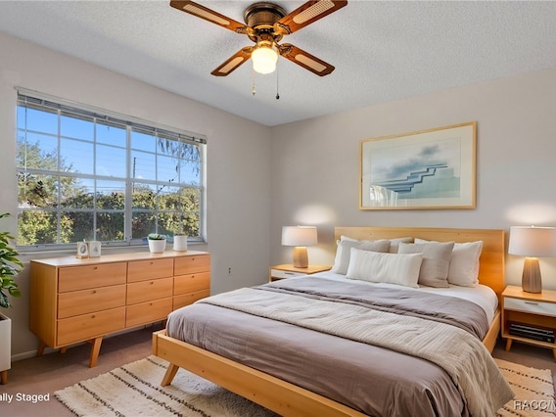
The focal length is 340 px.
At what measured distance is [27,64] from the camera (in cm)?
279

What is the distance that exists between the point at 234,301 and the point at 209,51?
6.79 ft

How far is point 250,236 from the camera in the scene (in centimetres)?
490

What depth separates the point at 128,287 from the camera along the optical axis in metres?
2.92

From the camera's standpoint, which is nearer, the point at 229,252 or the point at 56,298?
the point at 56,298

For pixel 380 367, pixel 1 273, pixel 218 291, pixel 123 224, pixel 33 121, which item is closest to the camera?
pixel 380 367

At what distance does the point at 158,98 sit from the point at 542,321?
443 centimetres

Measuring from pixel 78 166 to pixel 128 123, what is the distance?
0.69m

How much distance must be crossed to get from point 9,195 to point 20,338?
1.16 metres

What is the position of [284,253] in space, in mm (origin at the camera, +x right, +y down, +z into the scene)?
(93, 663, 5061)

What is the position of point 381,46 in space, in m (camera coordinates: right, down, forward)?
(0.84, -1.32, 2.78)

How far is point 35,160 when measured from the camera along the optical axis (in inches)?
114

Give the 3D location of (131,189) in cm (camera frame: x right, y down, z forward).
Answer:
(-155, -20, 357)

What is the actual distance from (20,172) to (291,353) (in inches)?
105

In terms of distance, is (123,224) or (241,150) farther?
(241,150)

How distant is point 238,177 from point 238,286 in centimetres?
151

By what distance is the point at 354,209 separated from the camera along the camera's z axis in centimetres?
441

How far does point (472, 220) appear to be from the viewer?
3585 millimetres

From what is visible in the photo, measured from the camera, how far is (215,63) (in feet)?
10.2

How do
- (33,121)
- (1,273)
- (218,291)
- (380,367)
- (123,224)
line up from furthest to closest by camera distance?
(218,291) → (123,224) → (33,121) → (1,273) → (380,367)

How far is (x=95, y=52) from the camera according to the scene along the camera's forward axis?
2942 millimetres

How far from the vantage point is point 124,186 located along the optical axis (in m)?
3.53

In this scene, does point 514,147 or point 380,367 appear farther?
point 514,147
